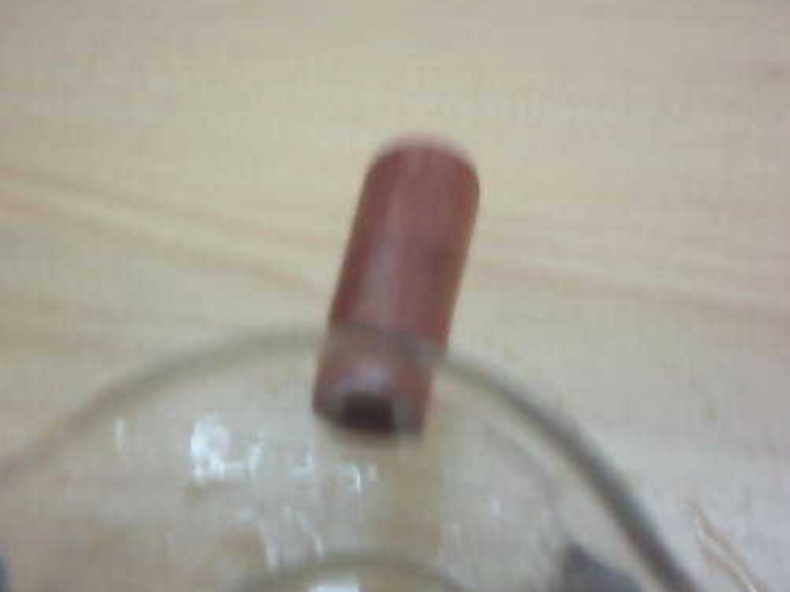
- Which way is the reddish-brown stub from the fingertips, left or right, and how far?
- Right 1.4 centimetres.
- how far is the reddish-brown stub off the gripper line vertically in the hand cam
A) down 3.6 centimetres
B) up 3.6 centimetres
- B
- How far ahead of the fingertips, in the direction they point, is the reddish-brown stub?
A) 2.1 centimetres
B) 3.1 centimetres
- A
